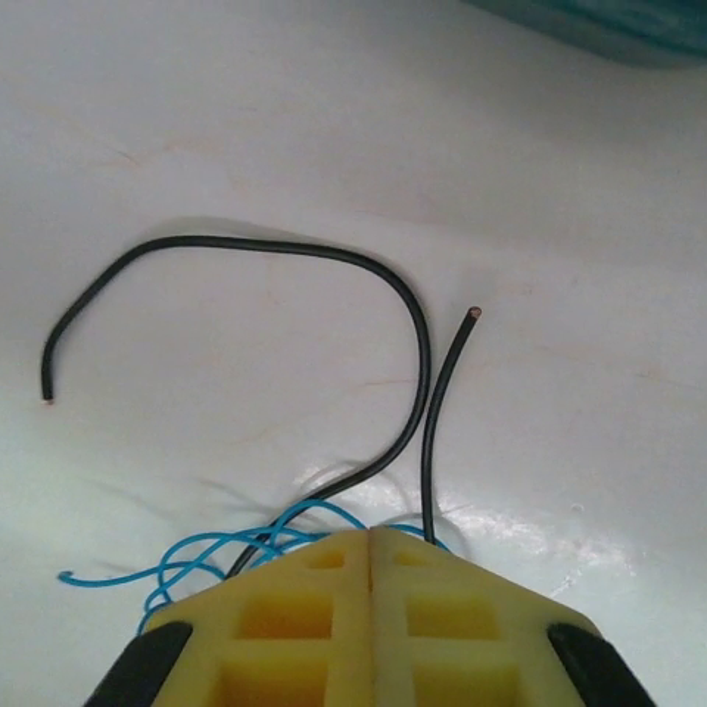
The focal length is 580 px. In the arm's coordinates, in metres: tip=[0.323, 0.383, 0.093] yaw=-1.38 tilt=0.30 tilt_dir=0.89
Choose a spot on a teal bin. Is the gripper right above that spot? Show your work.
Teal bin: at (651, 33)
Going straight down, the gripper lands at: (421, 413)
Offset right in the image: about 0.051 m
Offset up in the image: about 0.095 m
Image right, in the arm's axes = (cos(yaw), sin(yaw)) = (cos(-1.38), sin(-1.38)) = (0.190, -0.982)
Image up, in the arm's axes = (-sin(yaw), cos(yaw)) = (0.982, 0.190)
Move = offset right * image right + offset up * image up = 0.051 * (0.190, -0.982) + 0.095 * (0.982, 0.190) = (0.103, -0.032) m
Goal = tip + move = (0.323, 0.383) + (0.103, -0.032) = (0.426, 0.351) m
Distance to move = sqrt(0.103^2 + (-0.032)^2) = 0.108 m
Lined up (within 0.02 m)? 0.108 >= 0.02, so no
